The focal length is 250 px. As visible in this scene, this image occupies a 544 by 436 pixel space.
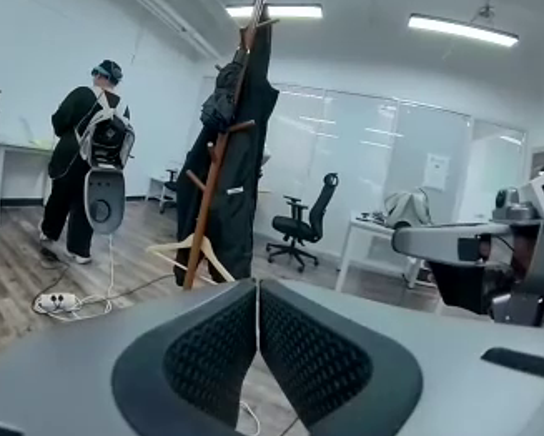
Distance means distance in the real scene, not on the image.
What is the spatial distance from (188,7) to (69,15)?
191.3 cm

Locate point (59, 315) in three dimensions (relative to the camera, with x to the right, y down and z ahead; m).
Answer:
(-1.232, 0.642, 1.216)

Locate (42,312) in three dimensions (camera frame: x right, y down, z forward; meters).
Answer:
(-1.316, 0.626, 1.161)

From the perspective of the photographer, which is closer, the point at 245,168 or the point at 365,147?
the point at 245,168

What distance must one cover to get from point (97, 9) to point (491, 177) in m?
5.86

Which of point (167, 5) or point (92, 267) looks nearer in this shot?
point (92, 267)

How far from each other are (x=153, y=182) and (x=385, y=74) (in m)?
4.23

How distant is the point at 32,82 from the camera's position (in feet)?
5.59

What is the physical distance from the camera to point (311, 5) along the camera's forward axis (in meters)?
2.22

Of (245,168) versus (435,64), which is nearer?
(245,168)

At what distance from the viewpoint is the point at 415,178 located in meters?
3.40

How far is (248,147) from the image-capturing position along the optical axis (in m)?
0.84

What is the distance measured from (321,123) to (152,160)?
2.87m

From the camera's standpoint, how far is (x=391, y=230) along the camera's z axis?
2.22 meters

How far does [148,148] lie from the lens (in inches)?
145.79

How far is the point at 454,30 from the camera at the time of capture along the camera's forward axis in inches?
76.02

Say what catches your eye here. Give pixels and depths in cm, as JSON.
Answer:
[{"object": "stand", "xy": [205, 198], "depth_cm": 85.2}]

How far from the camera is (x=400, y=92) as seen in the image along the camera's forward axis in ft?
10.74
